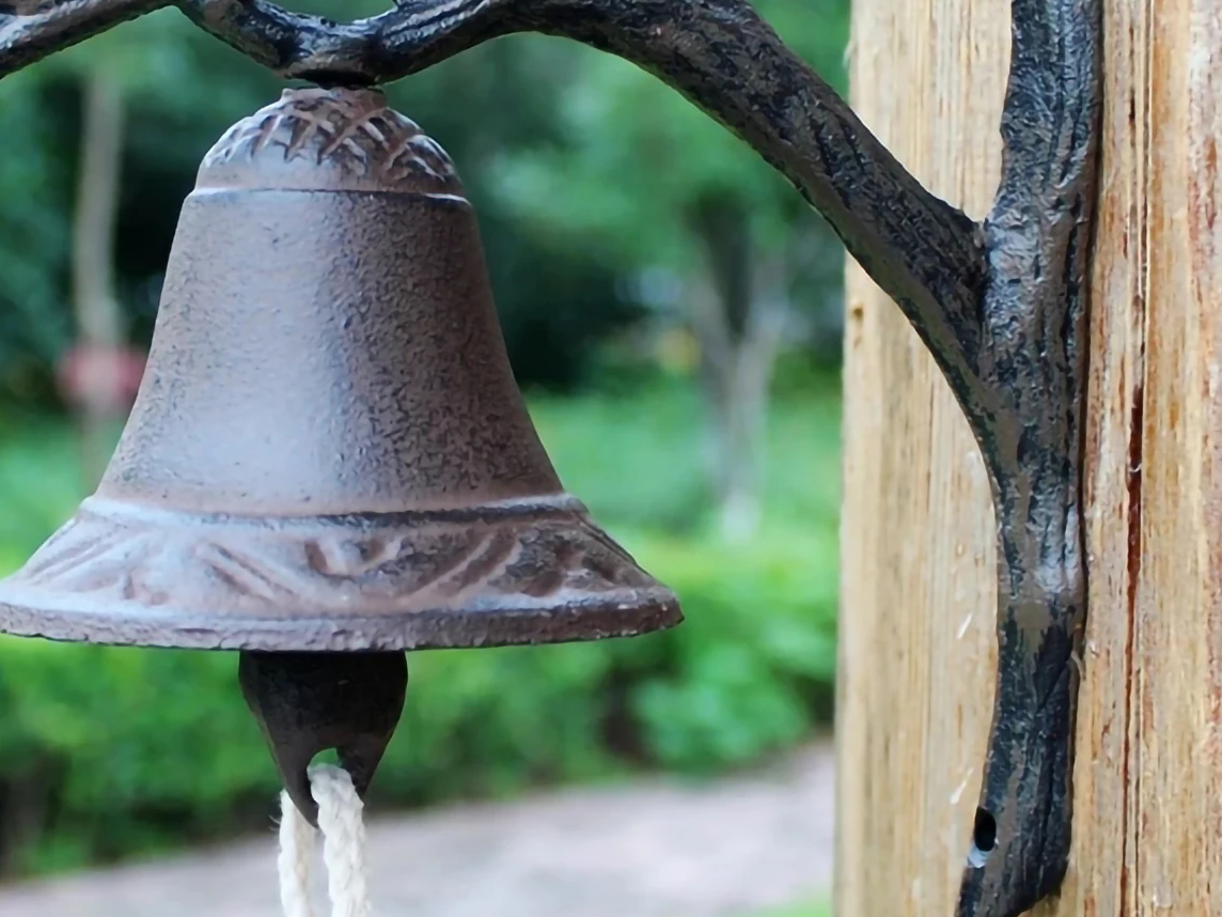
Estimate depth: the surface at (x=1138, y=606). 0.413 m.
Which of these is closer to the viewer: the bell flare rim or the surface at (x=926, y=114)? The bell flare rim.
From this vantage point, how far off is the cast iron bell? 0.429 m.
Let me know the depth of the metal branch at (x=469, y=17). 0.417 m.
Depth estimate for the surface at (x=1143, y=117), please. 0.413 m.
